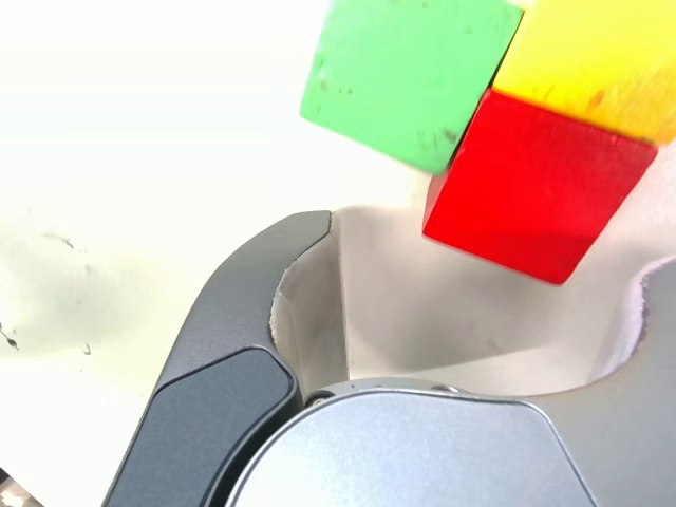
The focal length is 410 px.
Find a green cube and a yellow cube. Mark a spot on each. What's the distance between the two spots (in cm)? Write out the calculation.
Green cube: at (408, 75), depth: about 9.7 cm
Yellow cube: at (602, 58), depth: about 8.5 cm
Gap in the image plane: about 3.8 cm
Depth gap = 9.7 - 8.5 = 1.2 cm
Distance = sqrt(gap in the image plane^2 + depth gap^2) = sqrt(3.8^2 + 1.2^2) = 4.0 cm
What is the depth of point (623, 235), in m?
0.137
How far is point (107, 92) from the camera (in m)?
0.161
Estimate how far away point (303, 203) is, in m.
0.162
